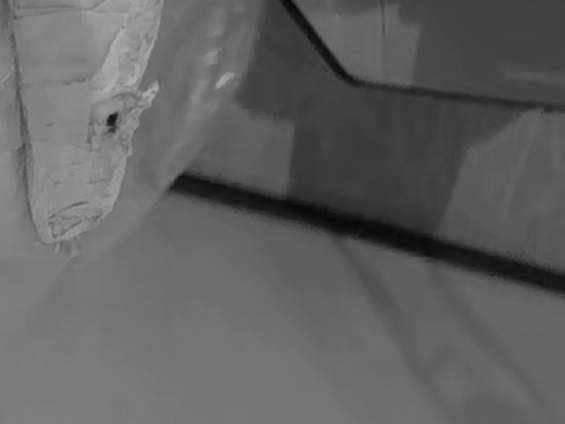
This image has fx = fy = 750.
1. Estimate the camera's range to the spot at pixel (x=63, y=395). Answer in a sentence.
The camera is 456 mm from the spot at pixel (x=63, y=395).
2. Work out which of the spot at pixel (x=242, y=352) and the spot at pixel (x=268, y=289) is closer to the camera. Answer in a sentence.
That's the spot at pixel (x=242, y=352).
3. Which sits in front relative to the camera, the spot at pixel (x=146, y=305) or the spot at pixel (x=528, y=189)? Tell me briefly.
Should be the spot at pixel (x=146, y=305).
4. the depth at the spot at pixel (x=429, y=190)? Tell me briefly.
932 mm from the camera.
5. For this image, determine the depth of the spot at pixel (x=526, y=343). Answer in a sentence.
The camera is 815 mm from the spot at pixel (x=526, y=343).
